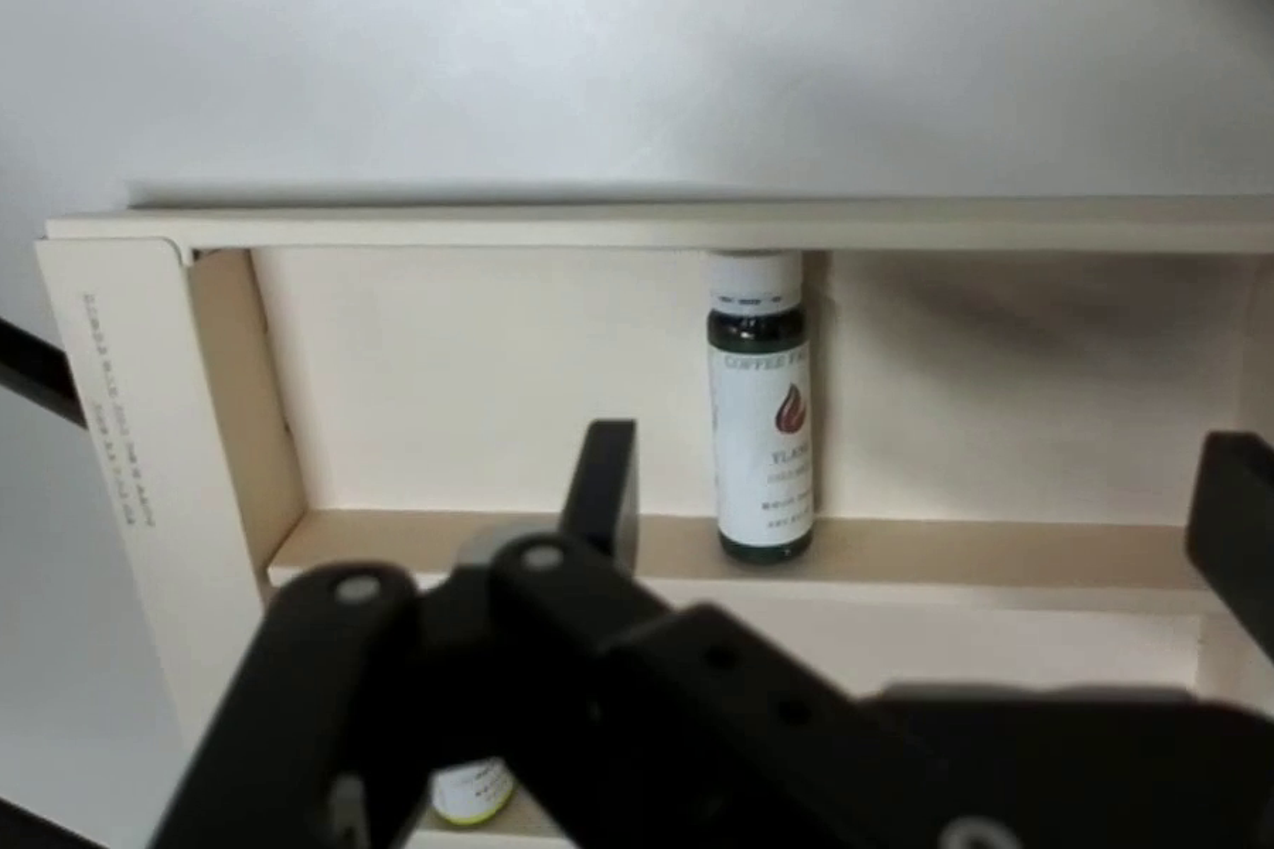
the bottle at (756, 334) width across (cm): 2.3
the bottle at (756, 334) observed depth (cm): 23.3
